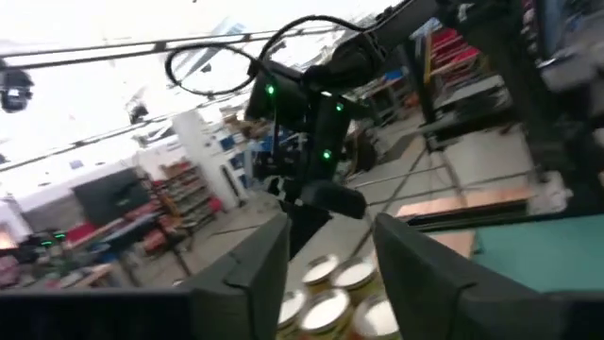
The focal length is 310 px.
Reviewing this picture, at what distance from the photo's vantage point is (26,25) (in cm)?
289.7

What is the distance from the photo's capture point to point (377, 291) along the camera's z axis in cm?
36.1

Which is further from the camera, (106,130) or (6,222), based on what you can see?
(106,130)

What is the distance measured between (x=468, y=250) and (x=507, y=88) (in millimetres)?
269

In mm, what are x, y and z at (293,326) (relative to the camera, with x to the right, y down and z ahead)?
(-13, 191, 378)

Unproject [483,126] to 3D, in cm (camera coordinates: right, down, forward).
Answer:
(53.2, -13.9, 90.2)

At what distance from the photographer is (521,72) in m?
0.455

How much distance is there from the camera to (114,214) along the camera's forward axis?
291.5 centimetres

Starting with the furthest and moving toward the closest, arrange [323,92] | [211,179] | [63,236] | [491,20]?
[211,179]
[63,236]
[491,20]
[323,92]

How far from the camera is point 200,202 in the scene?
507.7 cm

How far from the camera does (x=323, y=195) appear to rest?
306 millimetres

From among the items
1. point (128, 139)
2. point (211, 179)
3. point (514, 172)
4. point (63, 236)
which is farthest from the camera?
point (211, 179)

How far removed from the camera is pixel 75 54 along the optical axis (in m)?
3.119

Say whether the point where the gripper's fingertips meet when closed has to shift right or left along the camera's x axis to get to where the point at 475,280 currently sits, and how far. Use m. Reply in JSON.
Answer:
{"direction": "right", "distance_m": 0.024}

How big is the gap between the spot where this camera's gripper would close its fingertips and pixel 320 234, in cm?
315.9

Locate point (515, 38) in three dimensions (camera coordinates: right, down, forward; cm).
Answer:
(30.2, -19.3, 43.3)

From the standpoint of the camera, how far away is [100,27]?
10.553 feet

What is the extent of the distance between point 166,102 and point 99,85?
915mm

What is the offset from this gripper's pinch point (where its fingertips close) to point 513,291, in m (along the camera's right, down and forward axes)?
(0.027, 0.002, -0.056)

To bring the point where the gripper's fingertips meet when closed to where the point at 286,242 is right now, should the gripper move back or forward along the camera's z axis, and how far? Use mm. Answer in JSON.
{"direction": "back", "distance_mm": 19}

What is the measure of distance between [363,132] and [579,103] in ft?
12.455

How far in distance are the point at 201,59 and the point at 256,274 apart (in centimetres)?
524.0

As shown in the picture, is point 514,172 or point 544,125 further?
point 514,172

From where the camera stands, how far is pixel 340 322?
34.2 centimetres

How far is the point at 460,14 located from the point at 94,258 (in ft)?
11.425

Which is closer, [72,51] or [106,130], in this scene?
[72,51]

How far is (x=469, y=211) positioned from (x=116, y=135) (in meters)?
4.716
